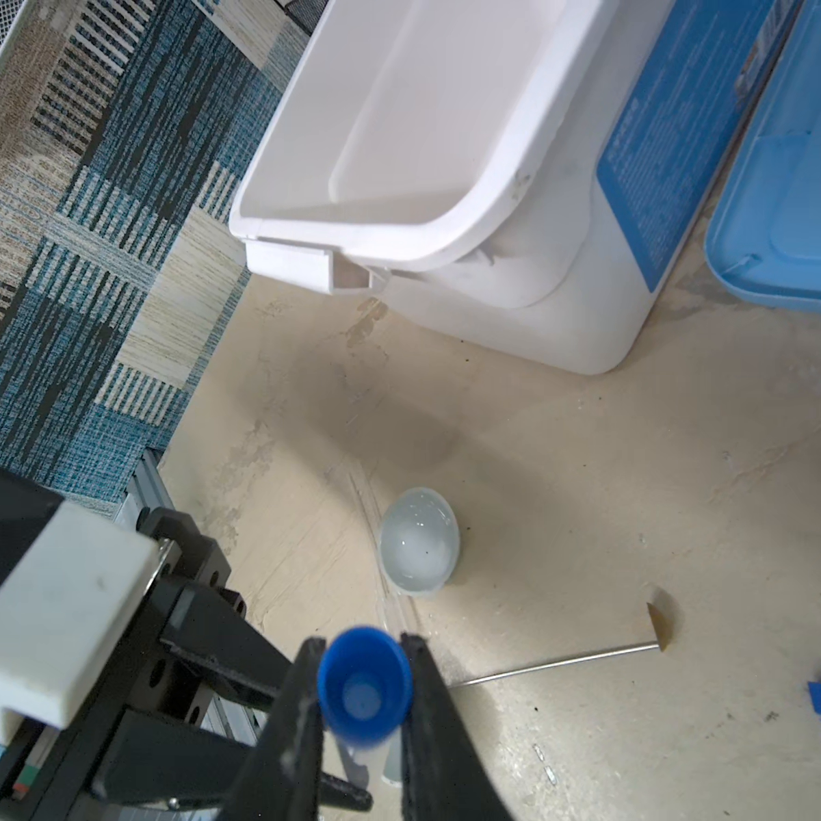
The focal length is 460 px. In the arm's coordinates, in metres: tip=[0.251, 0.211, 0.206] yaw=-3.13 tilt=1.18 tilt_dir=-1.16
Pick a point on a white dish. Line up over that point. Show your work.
White dish: at (418, 544)
Where the gripper would land: (643, 688)
Offset right in the image ≈ -0.118 m
Offset up in the image ≈ 0.084 m
Image right, in the arm's axes = (cos(yaw), sin(yaw)) = (cos(-3.13), sin(-3.13)) = (-1.000, -0.012)
Image up, in the arm's axes = (-sin(yaw), cos(yaw)) = (0.012, -1.000)
Move = offset right * image right + offset up * image up = -0.118 * (-1.000, -0.012) + 0.084 * (0.012, -1.000) = (0.119, -0.083) m
Target = tip + move = (0.251, 0.211) + (0.119, -0.083) = (0.370, 0.128) m
Distance to move = sqrt(0.119^2 + (-0.083)^2) = 0.145 m
Lined up before moving (within 0.02 m)? 0.145 >= 0.02, so no
